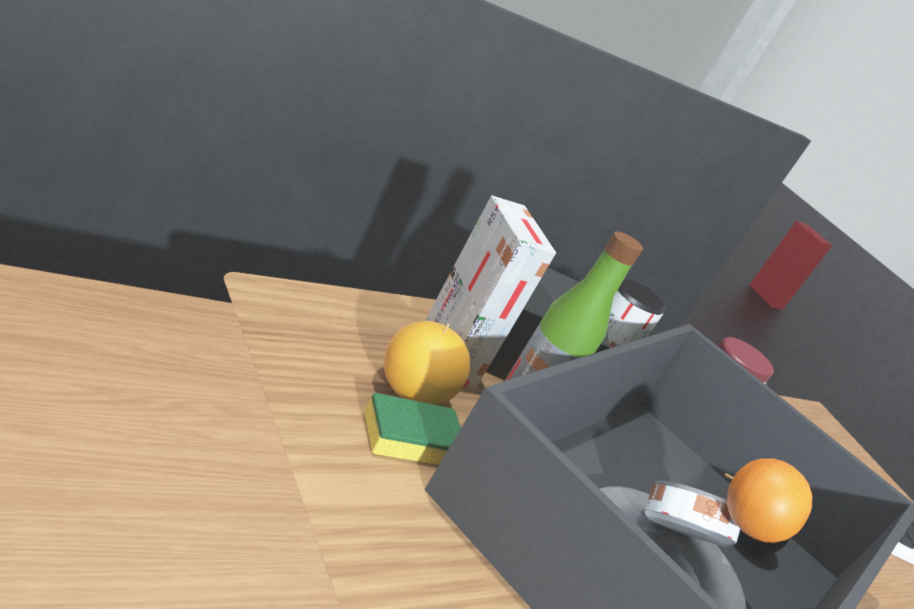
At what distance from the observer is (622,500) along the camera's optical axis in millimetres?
811

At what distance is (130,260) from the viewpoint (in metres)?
1.119

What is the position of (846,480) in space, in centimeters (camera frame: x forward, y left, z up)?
(87.7, -40.9, -18.4)

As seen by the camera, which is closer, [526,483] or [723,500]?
[526,483]

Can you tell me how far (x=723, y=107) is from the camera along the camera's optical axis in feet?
4.244

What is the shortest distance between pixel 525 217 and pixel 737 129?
0.643m

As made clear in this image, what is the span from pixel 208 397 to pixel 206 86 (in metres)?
0.473

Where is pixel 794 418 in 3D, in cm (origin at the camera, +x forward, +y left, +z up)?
(90.4, -36.5, -12.3)

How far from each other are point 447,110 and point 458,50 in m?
0.084

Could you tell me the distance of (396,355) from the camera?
783 mm

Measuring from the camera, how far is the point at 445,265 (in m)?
1.304

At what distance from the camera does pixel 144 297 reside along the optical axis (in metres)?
0.767

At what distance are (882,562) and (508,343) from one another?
40.4 cm

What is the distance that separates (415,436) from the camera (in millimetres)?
734

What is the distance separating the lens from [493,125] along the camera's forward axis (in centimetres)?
117.7

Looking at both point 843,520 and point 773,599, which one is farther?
point 843,520

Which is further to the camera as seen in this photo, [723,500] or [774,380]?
[774,380]

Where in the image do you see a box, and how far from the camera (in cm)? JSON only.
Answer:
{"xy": [492, 281], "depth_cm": 81.8}

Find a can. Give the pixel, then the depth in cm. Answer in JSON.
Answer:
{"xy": [691, 513], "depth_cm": 74.0}
